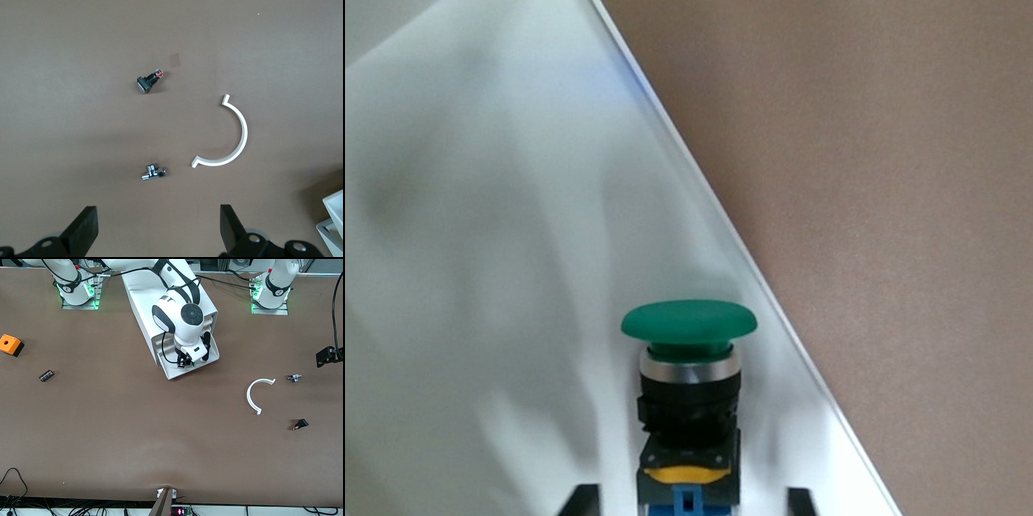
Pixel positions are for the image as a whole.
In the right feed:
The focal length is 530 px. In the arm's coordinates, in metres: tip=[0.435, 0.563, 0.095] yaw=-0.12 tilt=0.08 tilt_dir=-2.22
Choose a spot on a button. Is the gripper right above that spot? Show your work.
Button: pixel (688, 430)
Where the gripper would land: (696, 515)
Gap right in the image ≈ -0.002 m
Gap up in the image ≈ 0.026 m
Image right, in the arm's axes = (cos(yaw), sin(yaw)) = (cos(-0.12), sin(-0.12)) = (0.993, -0.120)
Image up, in the arm's axes = (-sin(yaw), cos(yaw)) = (0.120, 0.993)
Move = gap right × image right + gap up × image up = -0.002 × (0.993, -0.120) + 0.026 × (0.120, 0.993) = (0.001, 0.026) m
New position = tip + move = (0.435, 0.563) + (0.001, 0.026) = (0.436, 0.589) m
Distance to move = √(0.001² + 0.026²) = 0.026 m
Lined up (within 0.02 m)? 0.026 ≥ 0.02, so no
